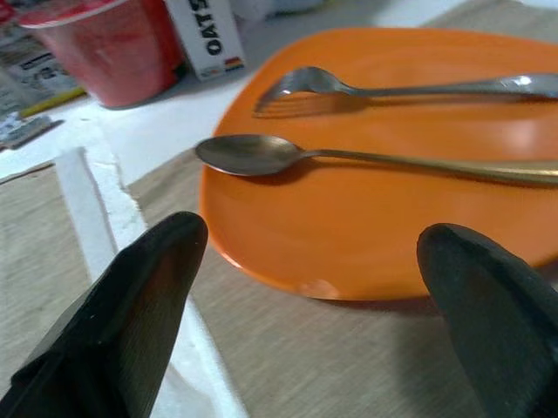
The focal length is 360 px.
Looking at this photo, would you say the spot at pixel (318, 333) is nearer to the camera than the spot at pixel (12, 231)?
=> yes
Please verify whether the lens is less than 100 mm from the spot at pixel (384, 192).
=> no
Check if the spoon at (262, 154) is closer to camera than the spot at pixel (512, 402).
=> no
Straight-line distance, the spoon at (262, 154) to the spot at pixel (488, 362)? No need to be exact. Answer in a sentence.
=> They're about 163 mm apart.
